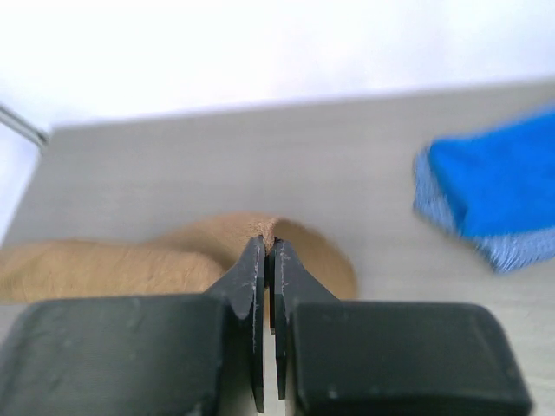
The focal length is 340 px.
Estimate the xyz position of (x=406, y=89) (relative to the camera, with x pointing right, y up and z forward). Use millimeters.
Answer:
(205, 190, 544)

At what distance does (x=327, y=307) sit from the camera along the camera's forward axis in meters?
0.034

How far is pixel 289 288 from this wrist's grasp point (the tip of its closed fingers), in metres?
0.061

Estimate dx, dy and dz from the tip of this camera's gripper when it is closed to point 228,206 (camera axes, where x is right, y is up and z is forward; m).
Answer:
(-0.082, 0.019, 0.424)

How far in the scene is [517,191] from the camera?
0.416m

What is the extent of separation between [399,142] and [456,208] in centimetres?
15.9

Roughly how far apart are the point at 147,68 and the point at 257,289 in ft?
1.935

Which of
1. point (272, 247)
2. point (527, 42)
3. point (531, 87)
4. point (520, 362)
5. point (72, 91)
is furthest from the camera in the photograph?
point (72, 91)

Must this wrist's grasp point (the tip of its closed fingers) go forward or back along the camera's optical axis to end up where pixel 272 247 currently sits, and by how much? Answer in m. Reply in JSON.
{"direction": "back", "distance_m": 0.018}

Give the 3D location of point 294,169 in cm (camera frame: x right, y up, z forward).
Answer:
(2.6, 6.4, 56.7)

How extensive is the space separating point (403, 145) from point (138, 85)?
18.73 inches

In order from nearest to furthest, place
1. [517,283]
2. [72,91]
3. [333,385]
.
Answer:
[333,385], [517,283], [72,91]

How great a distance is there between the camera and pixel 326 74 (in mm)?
536

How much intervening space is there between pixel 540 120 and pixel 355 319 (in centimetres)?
55.7

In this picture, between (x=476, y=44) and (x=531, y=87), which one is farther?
(x=531, y=87)

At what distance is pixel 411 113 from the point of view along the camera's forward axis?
0.549 meters

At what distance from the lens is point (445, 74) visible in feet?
1.658

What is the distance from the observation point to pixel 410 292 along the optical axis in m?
0.440

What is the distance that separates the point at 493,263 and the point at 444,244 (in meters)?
0.073

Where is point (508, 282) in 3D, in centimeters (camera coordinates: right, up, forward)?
(28.3, -9.2, 41.4)

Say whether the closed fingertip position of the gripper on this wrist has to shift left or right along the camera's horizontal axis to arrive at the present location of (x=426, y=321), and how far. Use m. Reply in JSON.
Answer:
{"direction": "right", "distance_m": 0.017}

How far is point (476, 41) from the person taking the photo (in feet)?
1.477

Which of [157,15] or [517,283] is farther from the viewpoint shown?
[157,15]

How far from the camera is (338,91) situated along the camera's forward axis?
22.37 inches

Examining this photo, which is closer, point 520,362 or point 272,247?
point 272,247

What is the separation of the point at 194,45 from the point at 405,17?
303 millimetres

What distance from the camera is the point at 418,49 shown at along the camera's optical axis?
47.3 centimetres
